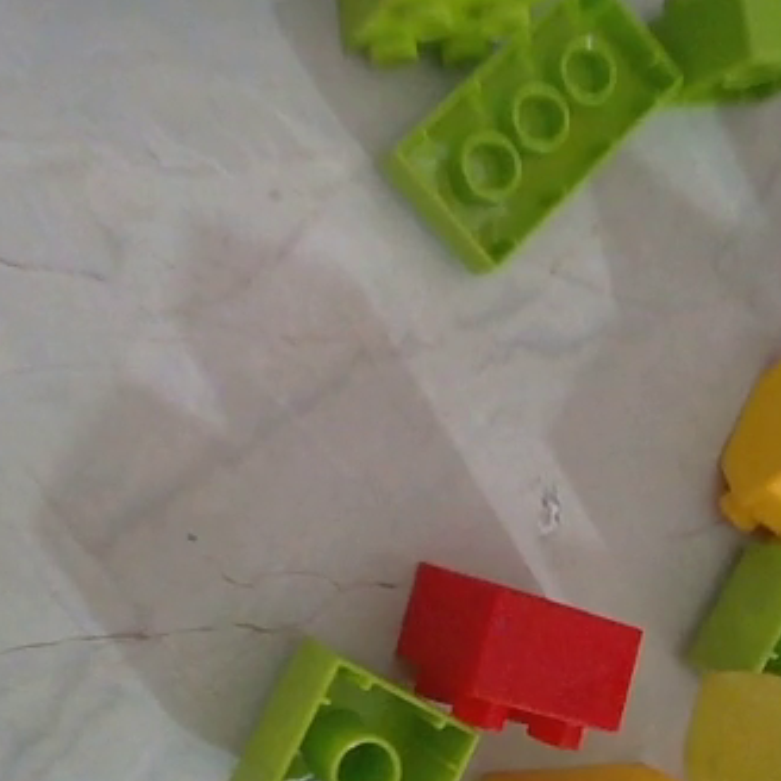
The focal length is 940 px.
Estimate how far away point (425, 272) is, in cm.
19.5
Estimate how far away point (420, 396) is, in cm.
19.3
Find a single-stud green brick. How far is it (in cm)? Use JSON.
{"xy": [353, 763], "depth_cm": 16.8}
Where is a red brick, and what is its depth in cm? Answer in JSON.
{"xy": [520, 651], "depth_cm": 16.2}
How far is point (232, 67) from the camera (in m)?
0.187
